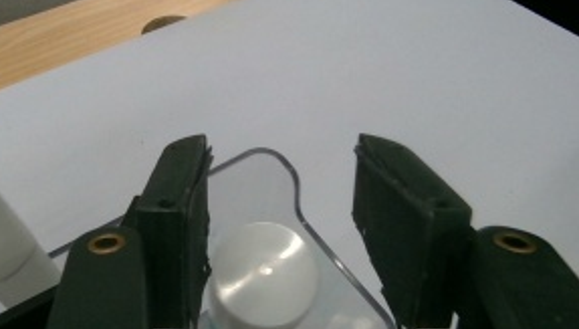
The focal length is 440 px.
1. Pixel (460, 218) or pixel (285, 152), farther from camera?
pixel (285, 152)
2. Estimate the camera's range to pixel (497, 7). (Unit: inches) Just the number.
15.2
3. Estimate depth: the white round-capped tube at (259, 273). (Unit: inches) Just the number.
4.1
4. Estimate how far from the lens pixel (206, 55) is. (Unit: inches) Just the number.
11.7
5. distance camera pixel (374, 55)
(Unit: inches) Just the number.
12.7
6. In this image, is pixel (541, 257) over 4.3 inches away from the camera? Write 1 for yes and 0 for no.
0
